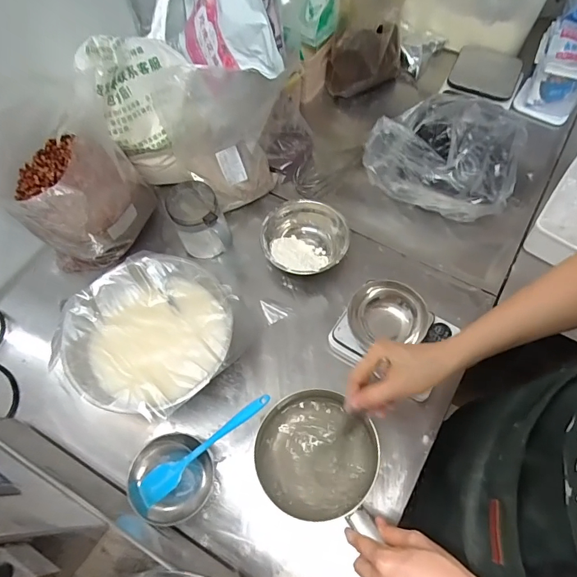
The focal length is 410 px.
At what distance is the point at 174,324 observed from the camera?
609mm

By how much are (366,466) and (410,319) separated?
0.211 m

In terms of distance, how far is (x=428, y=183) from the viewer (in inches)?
26.81

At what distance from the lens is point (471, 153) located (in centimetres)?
70.2

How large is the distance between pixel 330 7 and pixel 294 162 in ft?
0.943

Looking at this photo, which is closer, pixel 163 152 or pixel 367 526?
pixel 367 526

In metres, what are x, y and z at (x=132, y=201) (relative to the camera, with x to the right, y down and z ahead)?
(-0.244, -0.136, 0.678)

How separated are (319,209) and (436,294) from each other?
0.252 meters

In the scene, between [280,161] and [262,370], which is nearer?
[262,370]

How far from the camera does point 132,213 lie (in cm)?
67.2

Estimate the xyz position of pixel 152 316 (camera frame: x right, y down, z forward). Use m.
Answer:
(-0.199, 0.043, 0.618)

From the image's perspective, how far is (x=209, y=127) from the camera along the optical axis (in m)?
0.711

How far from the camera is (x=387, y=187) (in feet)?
2.488

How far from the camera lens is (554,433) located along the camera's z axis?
1.345 feet

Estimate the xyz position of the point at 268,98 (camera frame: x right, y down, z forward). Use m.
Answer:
(-0.029, -0.288, 0.648)

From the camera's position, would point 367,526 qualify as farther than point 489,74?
No

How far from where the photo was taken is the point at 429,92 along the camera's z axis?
944mm

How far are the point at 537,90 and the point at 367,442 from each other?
0.787 meters

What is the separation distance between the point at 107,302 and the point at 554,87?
0.936m

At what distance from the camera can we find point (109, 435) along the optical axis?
61.8 cm

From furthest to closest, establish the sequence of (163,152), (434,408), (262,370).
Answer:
(163,152) > (262,370) > (434,408)

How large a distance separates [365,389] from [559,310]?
22.1 cm

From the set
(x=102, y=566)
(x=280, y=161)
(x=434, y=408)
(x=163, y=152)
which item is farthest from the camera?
(x=280, y=161)
